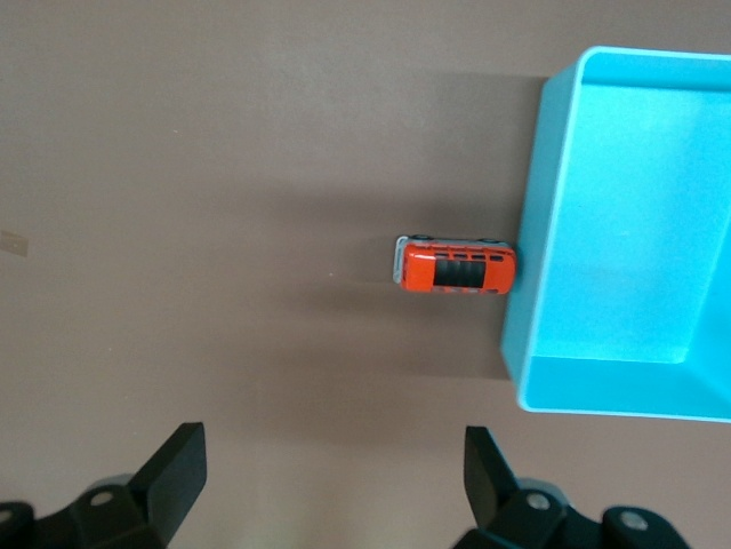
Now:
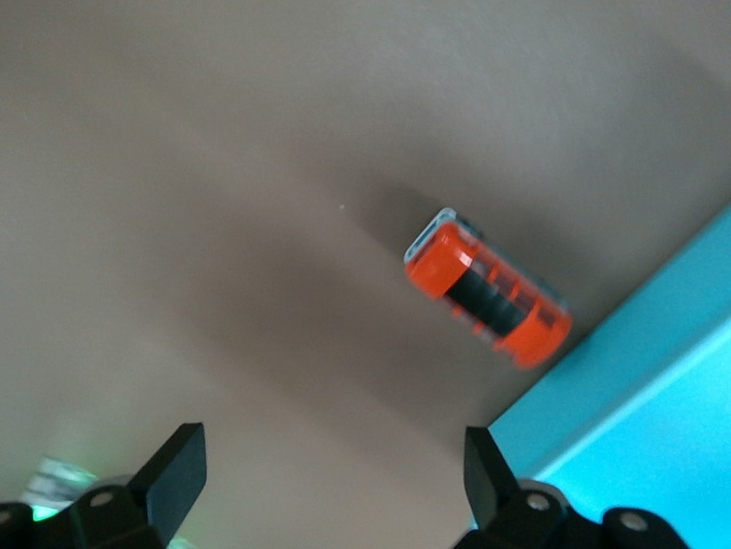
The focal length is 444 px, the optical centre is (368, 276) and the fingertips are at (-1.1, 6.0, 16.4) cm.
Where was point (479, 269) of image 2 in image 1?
[441, 256]
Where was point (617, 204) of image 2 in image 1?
[481, 167]
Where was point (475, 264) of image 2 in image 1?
[437, 255]
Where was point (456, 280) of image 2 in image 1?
[434, 272]
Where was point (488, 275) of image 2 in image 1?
[448, 255]
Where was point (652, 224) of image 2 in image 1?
[506, 164]
